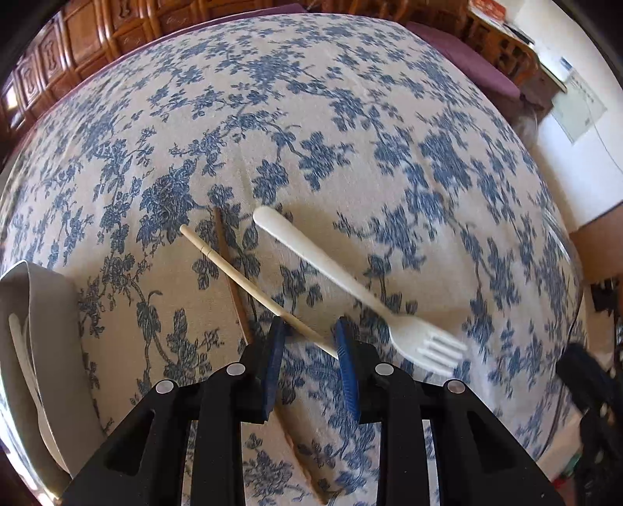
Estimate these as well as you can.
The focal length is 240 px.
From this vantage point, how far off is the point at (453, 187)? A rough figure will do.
17 cm

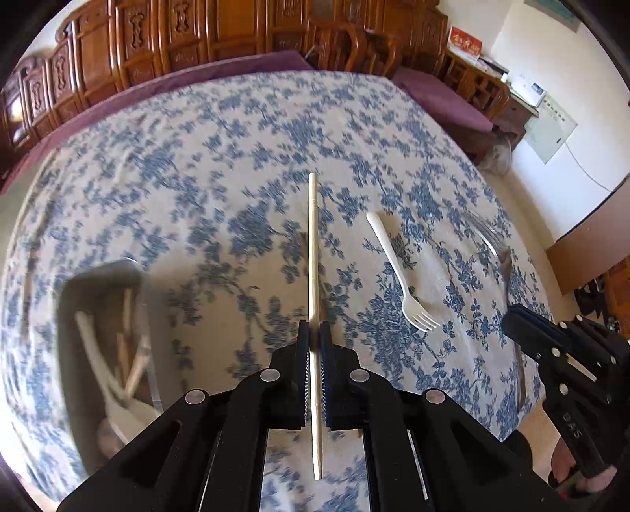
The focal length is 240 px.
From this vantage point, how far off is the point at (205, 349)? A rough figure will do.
19 cm

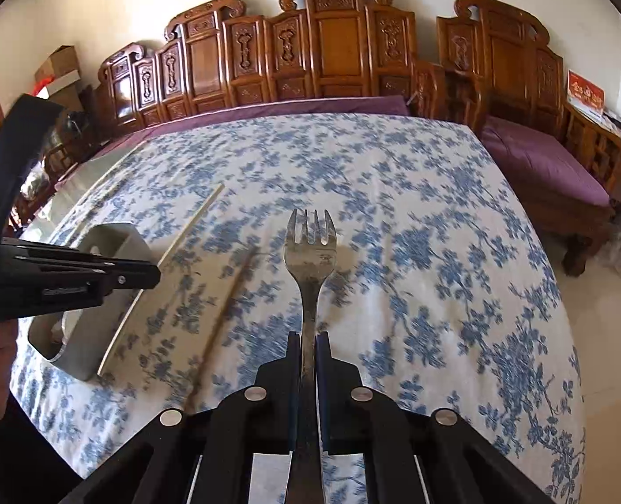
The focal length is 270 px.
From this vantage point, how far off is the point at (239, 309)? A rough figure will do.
26 cm

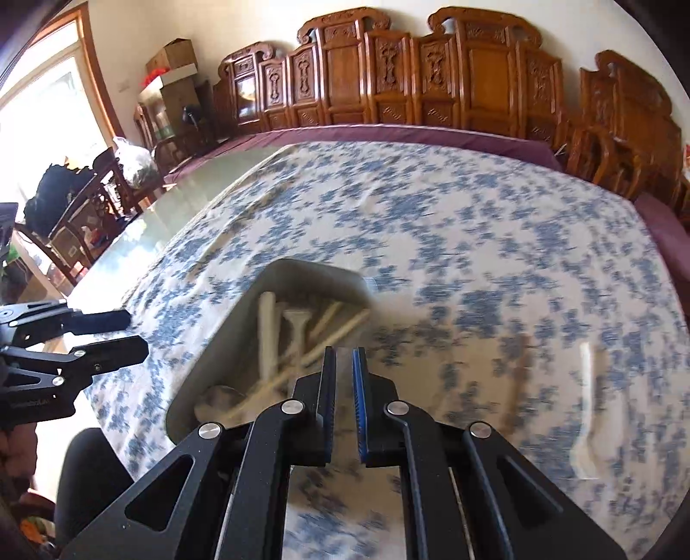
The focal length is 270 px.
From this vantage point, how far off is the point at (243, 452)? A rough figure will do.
6 cm

